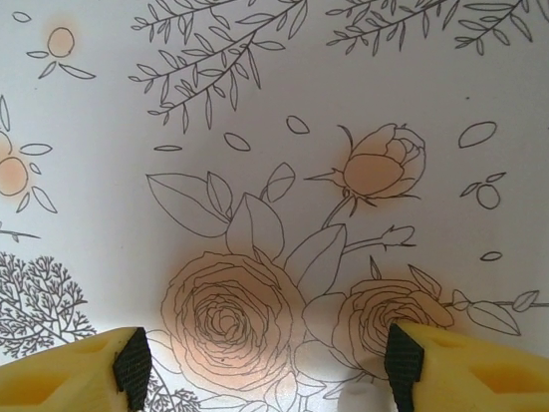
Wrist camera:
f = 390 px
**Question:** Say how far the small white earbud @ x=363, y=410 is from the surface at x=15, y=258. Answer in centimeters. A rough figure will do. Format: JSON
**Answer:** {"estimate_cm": 11}

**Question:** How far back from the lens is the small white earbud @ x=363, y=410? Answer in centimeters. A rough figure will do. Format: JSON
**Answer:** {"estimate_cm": 10}

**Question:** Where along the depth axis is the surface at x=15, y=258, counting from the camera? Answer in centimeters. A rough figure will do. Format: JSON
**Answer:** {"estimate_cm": 12}

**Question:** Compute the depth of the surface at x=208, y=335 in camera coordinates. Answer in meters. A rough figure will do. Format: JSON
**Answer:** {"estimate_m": 0.11}

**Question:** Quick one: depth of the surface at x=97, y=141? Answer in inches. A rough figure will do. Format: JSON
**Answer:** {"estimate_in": 4}

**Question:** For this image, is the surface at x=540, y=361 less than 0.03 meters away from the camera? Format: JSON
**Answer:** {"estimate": false}

